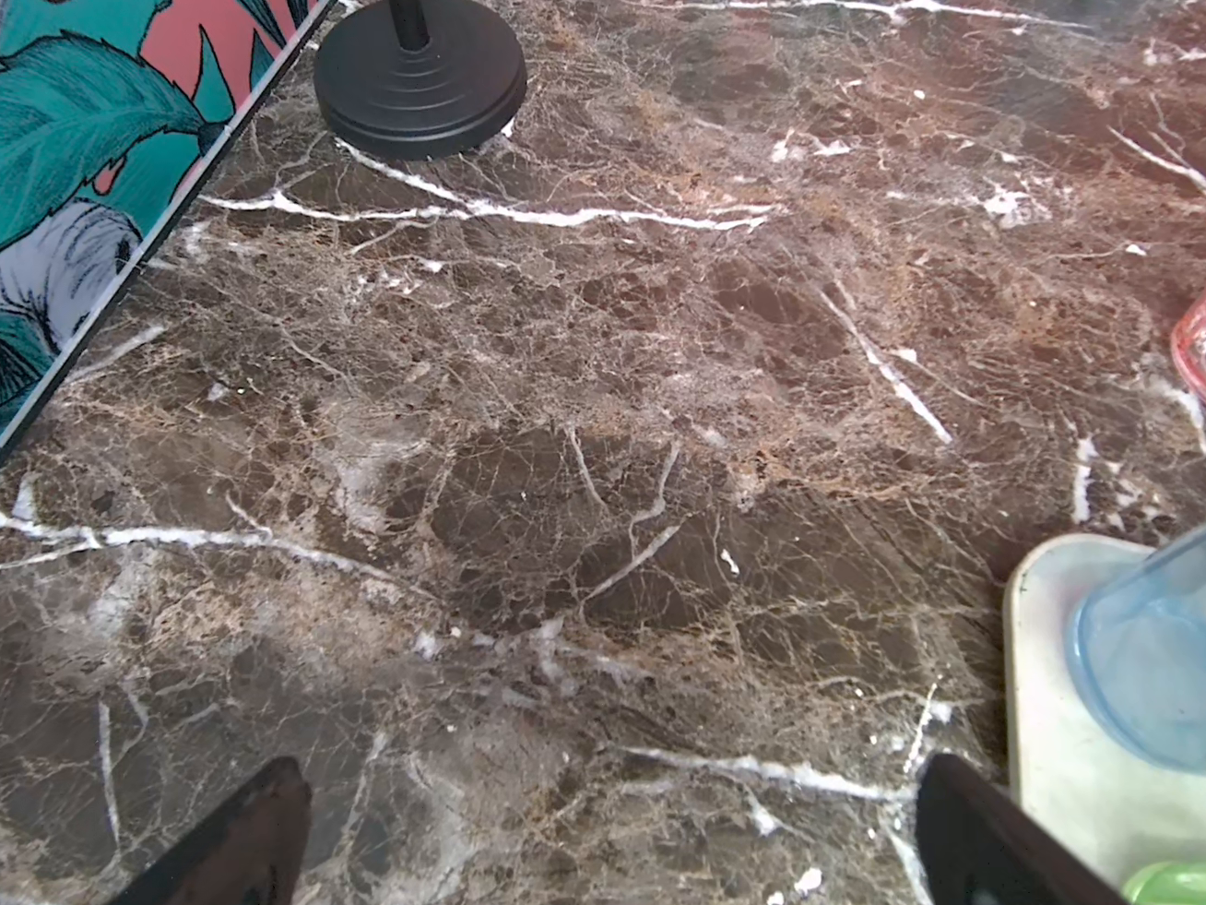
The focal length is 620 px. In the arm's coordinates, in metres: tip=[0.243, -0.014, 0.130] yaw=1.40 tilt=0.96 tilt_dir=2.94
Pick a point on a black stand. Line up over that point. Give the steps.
Black stand: pixel (418, 80)
Going straight down, the gripper lands at: (584, 794)
Gap right in the image ≈ -0.088 m
Gap up in the image ≈ 0.306 m
Image right, in the arm's axes = (cos(yaw), sin(yaw)) = (cos(1.40), sin(1.40)) = (0.170, 0.985)
Image up, in the arm's axes = (-sin(yaw), cos(yaw)) = (-0.985, 0.170)
Move = gap right × image right + gap up × image up = -0.088 × (0.170, 0.985) + 0.306 × (-0.985, 0.170) = (-0.316, -0.035) m
Goal = tip + move = (0.243, -0.014) + (-0.316, -0.035) = (-0.073, -0.049) m
Distance to move = √((-0.316)² + (-0.035)²) = 0.318 m
Already lined up (within 0.02 m)? 0.318 ≥ 0.02, so no
